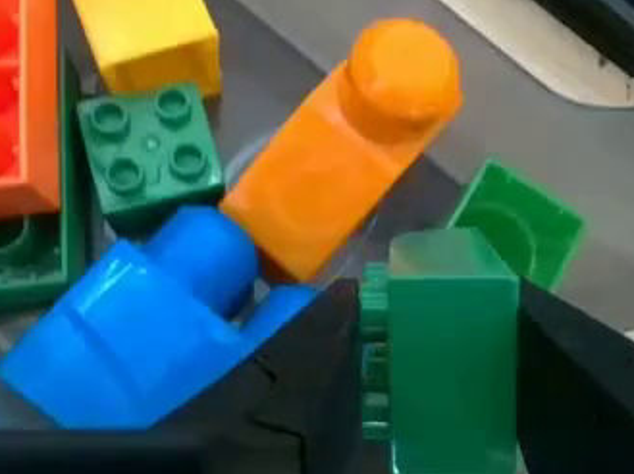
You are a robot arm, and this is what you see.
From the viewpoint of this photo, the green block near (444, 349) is 9 cm away.
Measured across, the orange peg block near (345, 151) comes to 3 cm.
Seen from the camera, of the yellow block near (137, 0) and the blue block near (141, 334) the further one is the yellow block.
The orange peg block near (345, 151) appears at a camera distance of 16 cm.
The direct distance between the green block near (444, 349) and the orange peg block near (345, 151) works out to 7 cm.
